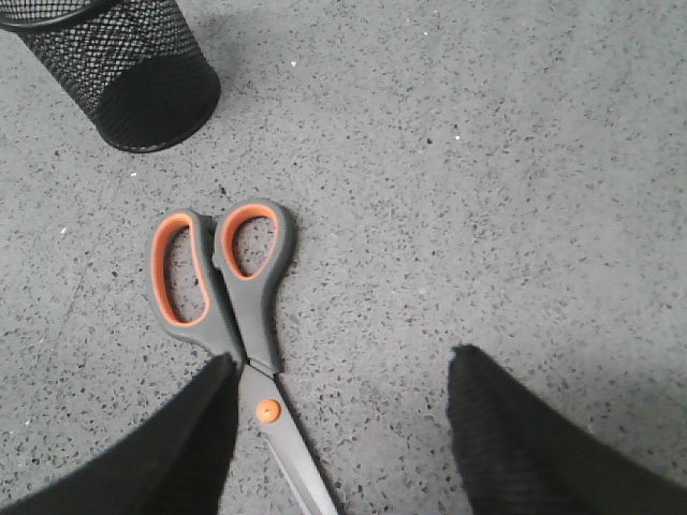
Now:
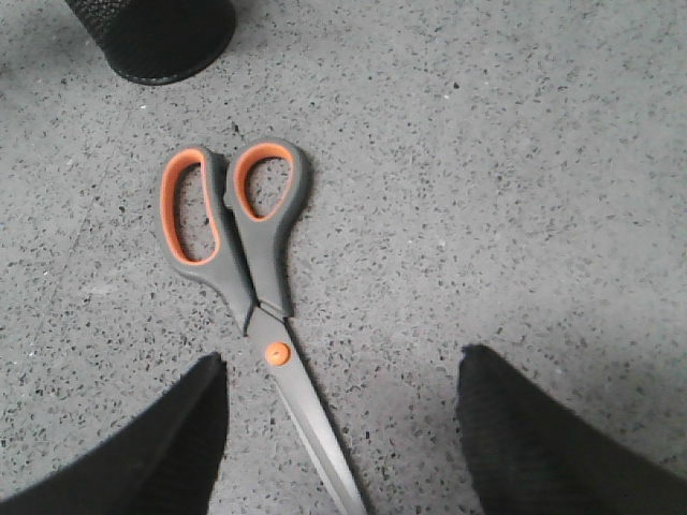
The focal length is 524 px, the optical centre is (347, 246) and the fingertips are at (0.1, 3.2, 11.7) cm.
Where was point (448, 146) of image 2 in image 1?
[424, 198]
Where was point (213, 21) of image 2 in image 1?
[198, 91]
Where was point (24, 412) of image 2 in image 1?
[20, 482]
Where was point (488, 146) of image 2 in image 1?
[463, 197]
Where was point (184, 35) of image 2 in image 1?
[171, 106]
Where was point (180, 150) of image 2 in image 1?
[170, 214]
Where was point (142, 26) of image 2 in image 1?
[130, 99]
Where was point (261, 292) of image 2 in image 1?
[250, 349]
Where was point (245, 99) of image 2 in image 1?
[231, 162]
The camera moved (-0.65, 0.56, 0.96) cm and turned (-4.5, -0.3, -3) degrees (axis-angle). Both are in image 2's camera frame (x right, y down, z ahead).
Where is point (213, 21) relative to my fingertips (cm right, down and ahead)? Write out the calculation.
Match in image 1: (198, 91)
Lens distortion: small, but the point shifts too little to triangulate reliably
Depth ~ 30.7 cm
Right of the camera ~ -7.8 cm
Down from the camera ~ -13.0 cm
From the fingertips = (right, down, depth) - fingertips = (-7.8, -13.0, 30.7) - (0.1, 3.2, 11.7) = (-7.9, -16.2, 19.0) cm
Would closing now pinch that exact spot? no
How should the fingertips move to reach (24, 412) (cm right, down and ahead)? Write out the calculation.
Match in image 1: (20, 482)
Lens distortion: small
Corrected for the turn = (20, 482) rotated by (4.5, 0.3, 3) degrees = (23, 417)
Parallax in y = 417 - 412 = 5 px, too small to triangulate
Depth ~ 23.7 cm
Right of the camera ~ -14.5 cm
Down from the camera ~ 7.4 cm
From the fingertips = (right, down, depth) - fingertips = (-14.5, 7.4, 23.7) - (0.1, 3.2, 11.7) = (-14.6, 4.2, 12.0) cm
Would closing now pinch that exact spot? no
